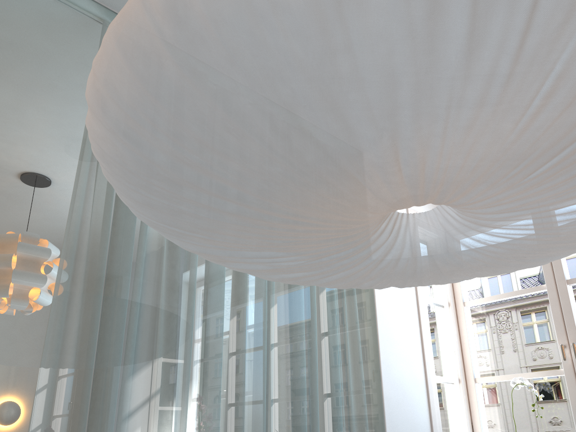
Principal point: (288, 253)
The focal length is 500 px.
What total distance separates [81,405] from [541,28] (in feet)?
5.35

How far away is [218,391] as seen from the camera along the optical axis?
6.63ft

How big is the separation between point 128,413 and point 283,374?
76 centimetres

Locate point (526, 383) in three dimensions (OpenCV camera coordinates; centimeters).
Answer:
(143, 78, 297)

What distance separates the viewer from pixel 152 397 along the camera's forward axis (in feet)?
5.97

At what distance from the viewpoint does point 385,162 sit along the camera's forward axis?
0.83m

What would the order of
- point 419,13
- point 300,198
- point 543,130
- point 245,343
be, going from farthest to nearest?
point 245,343, point 300,198, point 543,130, point 419,13

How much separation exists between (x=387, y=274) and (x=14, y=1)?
5.62ft

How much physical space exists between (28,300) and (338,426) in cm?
153

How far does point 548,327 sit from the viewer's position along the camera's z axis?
56.2 meters

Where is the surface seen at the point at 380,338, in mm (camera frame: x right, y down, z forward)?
(534, 490, 2871)

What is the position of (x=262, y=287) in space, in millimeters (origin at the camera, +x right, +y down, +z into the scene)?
(-118, 162, 2345)

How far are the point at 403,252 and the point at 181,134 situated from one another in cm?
68

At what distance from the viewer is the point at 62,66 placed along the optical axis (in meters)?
1.93

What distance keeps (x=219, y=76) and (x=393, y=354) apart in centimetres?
246

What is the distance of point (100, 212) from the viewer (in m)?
1.88

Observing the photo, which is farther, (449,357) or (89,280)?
(449,357)

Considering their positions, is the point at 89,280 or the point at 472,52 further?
the point at 89,280

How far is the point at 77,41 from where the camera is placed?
2010 millimetres

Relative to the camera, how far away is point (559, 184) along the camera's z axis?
0.91 m

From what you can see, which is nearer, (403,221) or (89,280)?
(403,221)

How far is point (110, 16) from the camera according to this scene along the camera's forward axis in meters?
2.16

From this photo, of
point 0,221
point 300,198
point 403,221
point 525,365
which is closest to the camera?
point 300,198
